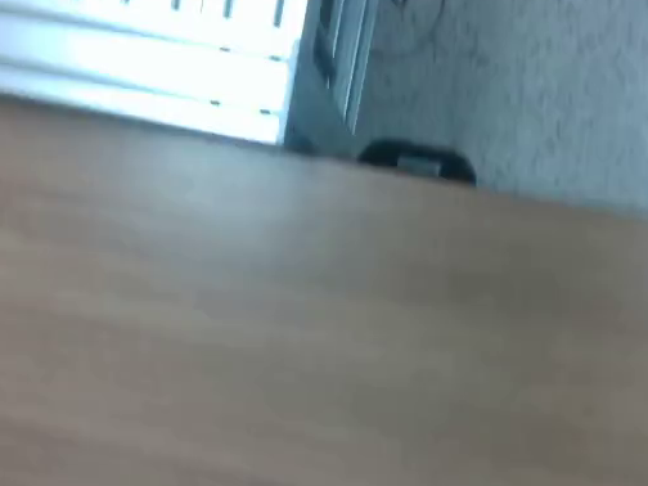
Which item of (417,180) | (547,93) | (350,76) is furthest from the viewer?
(547,93)

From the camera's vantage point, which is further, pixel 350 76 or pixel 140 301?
pixel 350 76

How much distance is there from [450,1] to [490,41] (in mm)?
82

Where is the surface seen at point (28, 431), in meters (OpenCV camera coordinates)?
(-0.203, 0.130, 0.538)

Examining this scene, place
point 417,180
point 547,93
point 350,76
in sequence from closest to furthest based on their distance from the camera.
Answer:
point 417,180 → point 350,76 → point 547,93

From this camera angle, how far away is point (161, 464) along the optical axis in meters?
0.530

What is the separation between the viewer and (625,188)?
3.782ft

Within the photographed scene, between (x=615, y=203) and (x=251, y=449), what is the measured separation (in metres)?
0.809

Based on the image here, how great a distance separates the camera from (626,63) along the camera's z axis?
3.735 ft

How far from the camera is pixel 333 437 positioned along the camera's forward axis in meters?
0.519

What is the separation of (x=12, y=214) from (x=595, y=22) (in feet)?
2.958

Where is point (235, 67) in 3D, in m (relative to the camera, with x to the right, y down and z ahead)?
(-0.049, -0.098, 0.440)

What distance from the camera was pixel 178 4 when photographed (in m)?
0.447

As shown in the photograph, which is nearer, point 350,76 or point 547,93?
point 350,76

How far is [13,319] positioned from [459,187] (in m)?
0.312

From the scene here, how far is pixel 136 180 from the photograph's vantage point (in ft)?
1.695

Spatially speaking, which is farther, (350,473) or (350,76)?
(350,76)

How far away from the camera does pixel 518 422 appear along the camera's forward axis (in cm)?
50.8

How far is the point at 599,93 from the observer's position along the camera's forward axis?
1.145 m

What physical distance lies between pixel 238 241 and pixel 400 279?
109 millimetres

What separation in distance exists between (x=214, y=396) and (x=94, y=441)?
0.293ft

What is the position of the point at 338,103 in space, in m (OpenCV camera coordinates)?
(0.019, -0.183, 1.035)

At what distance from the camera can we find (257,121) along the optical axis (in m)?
0.444
